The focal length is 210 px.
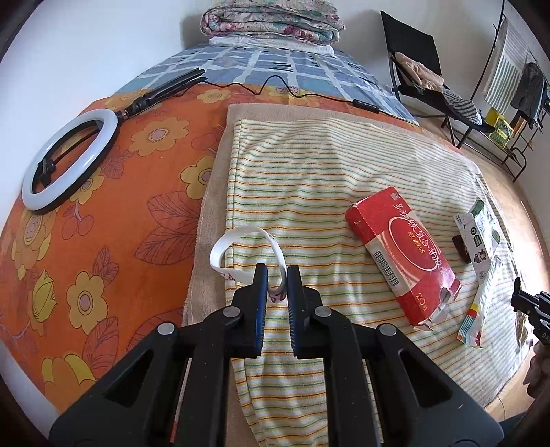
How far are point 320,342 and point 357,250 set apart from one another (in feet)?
0.441

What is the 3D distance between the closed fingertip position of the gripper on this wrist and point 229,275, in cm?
3.3

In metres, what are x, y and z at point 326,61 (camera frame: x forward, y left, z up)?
(0.761, -0.232, 0.715)

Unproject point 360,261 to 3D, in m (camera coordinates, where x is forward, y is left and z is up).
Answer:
(0.176, -0.075, -0.040)

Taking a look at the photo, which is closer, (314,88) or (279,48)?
(314,88)

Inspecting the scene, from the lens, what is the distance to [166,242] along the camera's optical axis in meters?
0.182

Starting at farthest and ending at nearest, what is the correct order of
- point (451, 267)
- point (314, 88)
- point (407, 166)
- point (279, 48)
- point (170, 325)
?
1. point (279, 48)
2. point (314, 88)
3. point (407, 166)
4. point (451, 267)
5. point (170, 325)

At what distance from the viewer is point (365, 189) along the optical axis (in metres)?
0.228

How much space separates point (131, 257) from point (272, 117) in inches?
10.37

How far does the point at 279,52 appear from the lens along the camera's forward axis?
0.767 meters

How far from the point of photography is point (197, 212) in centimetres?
20.5

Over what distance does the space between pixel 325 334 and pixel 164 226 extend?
184mm

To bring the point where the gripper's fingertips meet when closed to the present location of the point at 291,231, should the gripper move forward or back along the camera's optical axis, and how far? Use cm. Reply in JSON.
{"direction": "forward", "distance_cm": 5.9}

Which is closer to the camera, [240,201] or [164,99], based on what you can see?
[240,201]

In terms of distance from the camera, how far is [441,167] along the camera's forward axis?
299 millimetres

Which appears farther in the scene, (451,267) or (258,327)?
(451,267)

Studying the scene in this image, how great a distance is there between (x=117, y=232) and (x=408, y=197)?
1.148ft

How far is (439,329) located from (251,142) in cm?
30.9

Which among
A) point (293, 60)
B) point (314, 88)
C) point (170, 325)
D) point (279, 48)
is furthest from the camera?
point (279, 48)

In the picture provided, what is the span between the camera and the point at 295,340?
6.4 centimetres

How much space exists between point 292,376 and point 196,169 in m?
0.235

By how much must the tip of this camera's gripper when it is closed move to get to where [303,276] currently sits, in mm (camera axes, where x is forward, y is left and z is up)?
(37, -23, -14)

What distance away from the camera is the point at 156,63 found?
63.3cm

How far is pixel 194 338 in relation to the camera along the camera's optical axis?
0.065 metres

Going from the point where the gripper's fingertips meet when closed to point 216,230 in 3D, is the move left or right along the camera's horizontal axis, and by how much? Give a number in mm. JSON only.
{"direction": "left", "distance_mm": 52}

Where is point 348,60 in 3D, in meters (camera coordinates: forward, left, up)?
(0.906, -0.410, 0.885)

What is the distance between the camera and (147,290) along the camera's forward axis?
0.508 ft
